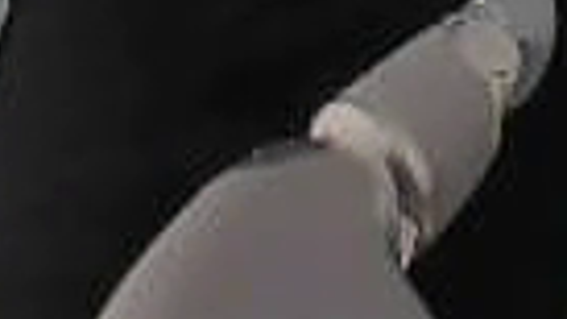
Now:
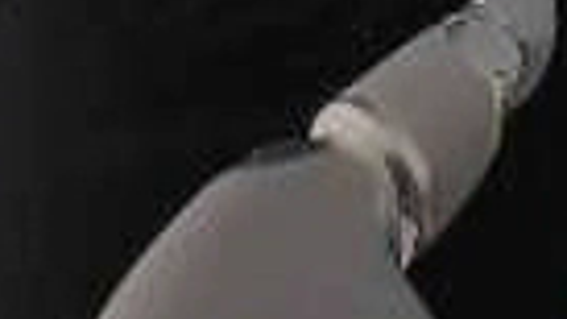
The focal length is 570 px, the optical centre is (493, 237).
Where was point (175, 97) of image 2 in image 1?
[198, 108]
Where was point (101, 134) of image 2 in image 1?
[123, 143]
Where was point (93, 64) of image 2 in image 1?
[115, 73]
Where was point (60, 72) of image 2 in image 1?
[82, 80]
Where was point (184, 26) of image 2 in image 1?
[207, 39]
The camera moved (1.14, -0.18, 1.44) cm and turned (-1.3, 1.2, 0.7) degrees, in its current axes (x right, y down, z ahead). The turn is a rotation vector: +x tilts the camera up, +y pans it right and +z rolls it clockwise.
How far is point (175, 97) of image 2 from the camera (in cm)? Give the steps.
Same point in image 1: (198, 108)
Lens distortion: too large to triangulate
Depth by eye ≈ 95.4 cm
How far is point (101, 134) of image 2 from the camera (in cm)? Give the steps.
Same point in image 1: (123, 143)
Lens distortion: too large to triangulate
Depth by eye ≈ 98.8 cm
